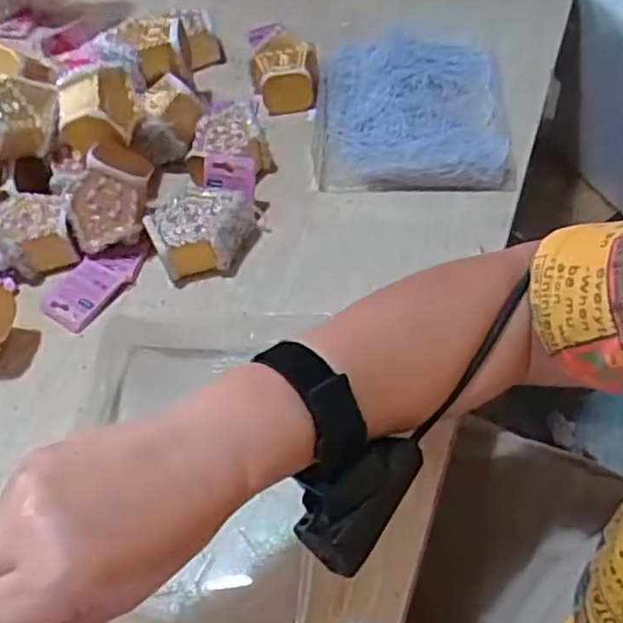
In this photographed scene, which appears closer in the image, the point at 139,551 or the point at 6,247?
the point at 139,551

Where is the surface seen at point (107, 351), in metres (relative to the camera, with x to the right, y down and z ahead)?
(-0.158, 0.031, 0.540)

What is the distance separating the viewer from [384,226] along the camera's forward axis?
23.65 inches

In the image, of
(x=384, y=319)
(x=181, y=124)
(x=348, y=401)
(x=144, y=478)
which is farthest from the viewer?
(x=181, y=124)

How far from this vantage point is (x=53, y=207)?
579 mm

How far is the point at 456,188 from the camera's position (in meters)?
0.607

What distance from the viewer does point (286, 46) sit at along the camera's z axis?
694 mm

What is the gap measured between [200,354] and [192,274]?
0.254ft

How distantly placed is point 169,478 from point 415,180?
0.410m

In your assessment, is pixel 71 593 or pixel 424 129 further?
pixel 424 129

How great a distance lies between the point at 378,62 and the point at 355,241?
22.3cm

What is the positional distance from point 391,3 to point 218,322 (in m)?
0.500

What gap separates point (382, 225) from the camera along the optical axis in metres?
0.601

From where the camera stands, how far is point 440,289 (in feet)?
1.242

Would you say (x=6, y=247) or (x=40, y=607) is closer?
(x=40, y=607)

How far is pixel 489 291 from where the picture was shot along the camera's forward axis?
37.6 centimetres

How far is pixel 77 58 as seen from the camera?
703mm

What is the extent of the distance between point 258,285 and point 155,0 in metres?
0.534

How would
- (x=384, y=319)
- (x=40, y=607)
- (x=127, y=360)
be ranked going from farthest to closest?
(x=127, y=360) → (x=384, y=319) → (x=40, y=607)

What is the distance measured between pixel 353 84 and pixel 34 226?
1.092ft

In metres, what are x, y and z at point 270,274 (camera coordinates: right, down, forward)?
(-0.034, -0.030, 0.574)

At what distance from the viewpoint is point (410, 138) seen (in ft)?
2.074

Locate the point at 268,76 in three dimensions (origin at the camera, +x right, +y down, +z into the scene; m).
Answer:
(-0.041, -0.228, 0.667)
